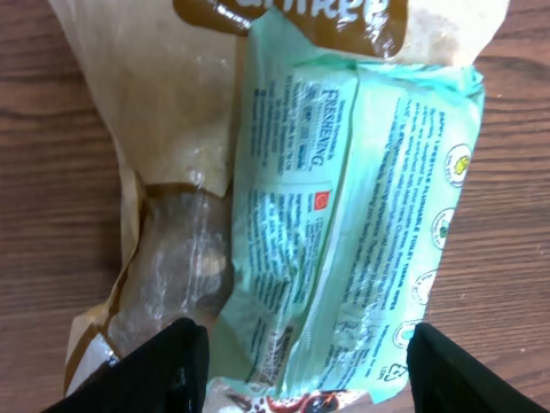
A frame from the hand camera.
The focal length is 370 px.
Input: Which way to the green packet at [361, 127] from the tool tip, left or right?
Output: right
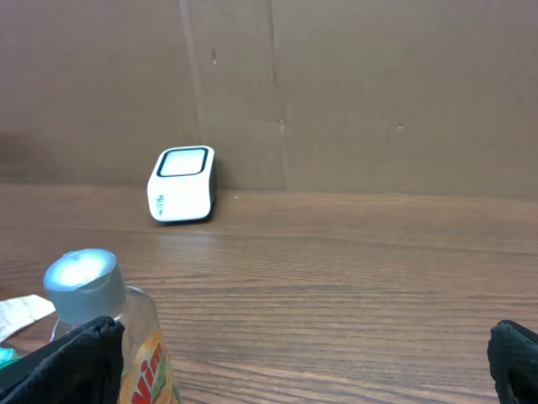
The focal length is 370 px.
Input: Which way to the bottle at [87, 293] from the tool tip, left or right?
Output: left
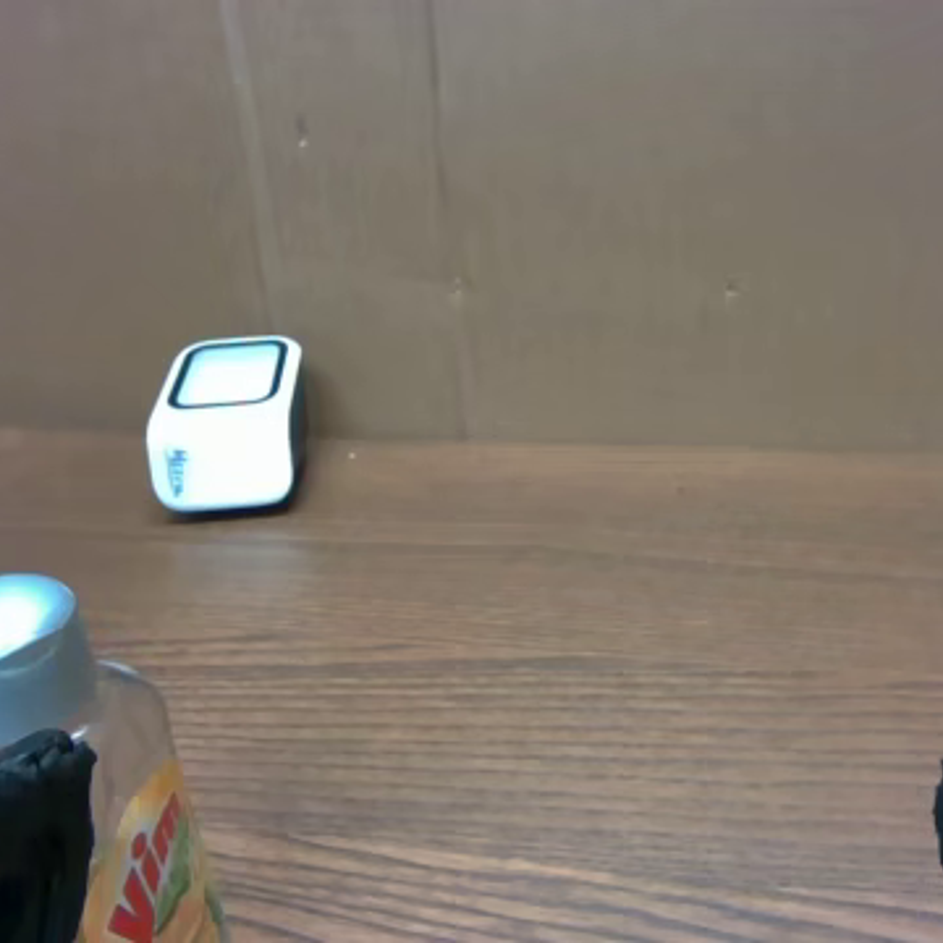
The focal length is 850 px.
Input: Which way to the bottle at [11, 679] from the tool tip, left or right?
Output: left
